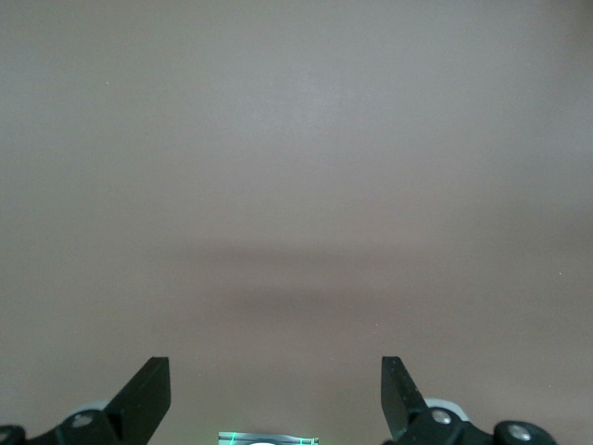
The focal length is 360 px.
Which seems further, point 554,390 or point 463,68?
point 554,390

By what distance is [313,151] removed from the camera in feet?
1.974

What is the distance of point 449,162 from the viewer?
603 mm

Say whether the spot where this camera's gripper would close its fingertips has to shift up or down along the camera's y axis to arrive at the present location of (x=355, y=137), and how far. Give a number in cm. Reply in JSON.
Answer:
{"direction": "up", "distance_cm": 21.0}

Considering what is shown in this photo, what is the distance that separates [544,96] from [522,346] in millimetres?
441

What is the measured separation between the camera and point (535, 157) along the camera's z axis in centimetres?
60.1

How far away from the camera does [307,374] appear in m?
0.672

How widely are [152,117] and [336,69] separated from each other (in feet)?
1.029

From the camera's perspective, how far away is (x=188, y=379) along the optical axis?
26.57 inches

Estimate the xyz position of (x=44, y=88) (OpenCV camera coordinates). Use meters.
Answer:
(-0.419, -0.227, 0.587)

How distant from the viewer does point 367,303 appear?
647mm

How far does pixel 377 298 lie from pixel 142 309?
0.428 meters

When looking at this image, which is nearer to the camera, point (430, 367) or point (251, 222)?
point (251, 222)

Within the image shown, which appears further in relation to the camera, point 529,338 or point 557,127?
point 529,338

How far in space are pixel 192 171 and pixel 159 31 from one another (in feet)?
0.742

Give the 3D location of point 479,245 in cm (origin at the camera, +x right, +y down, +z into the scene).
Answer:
(31.6, 3.3, 62.8)

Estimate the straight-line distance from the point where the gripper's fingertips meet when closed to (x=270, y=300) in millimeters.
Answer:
490

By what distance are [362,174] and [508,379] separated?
1.568ft

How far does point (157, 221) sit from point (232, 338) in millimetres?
252

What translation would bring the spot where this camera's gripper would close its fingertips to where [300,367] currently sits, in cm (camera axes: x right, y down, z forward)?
(1.3, 20.1, 50.5)

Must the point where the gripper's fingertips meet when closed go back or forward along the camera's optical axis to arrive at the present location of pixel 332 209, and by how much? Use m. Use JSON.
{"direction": "forward", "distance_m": 0.454}

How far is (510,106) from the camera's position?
1.924 ft

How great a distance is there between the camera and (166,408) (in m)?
0.152

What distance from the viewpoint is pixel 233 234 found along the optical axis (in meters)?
0.626

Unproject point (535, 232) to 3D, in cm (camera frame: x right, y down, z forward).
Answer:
(41.3, 1.0, 62.3)
